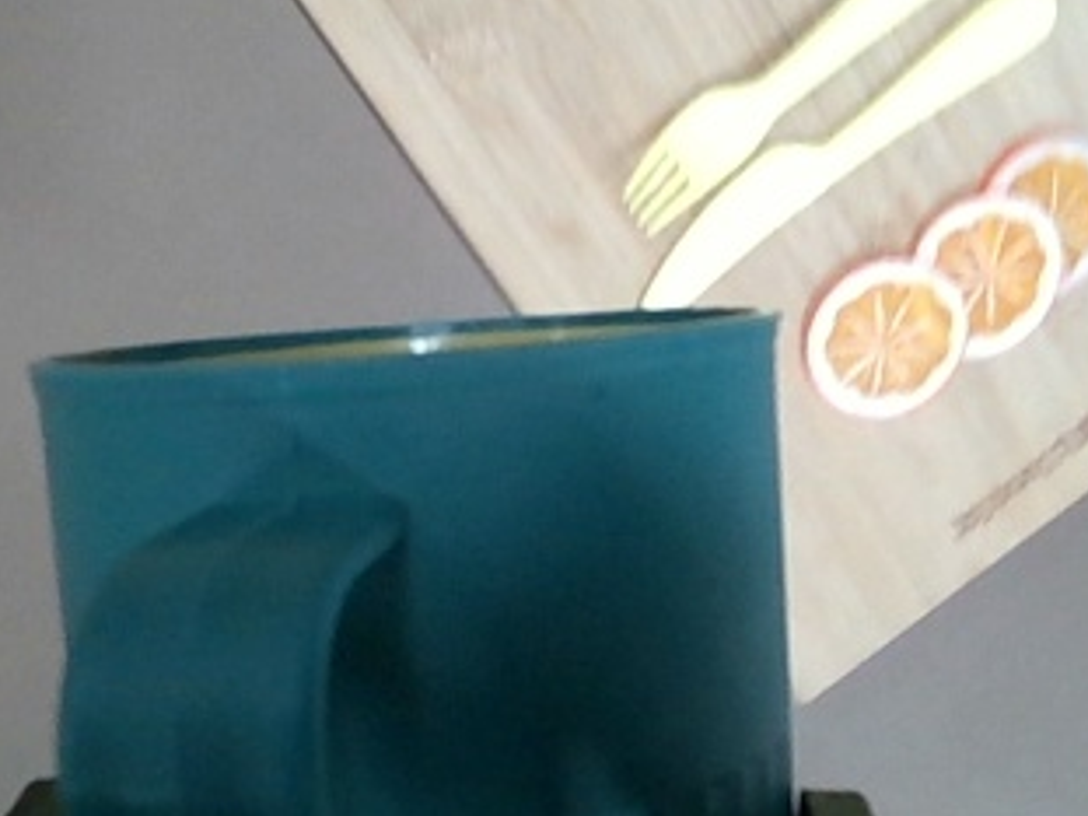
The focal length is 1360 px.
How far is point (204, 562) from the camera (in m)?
0.106
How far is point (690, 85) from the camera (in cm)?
43.3
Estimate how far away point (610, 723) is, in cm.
11.3
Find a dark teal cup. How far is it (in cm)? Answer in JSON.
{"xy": [425, 758], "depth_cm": 10.8}
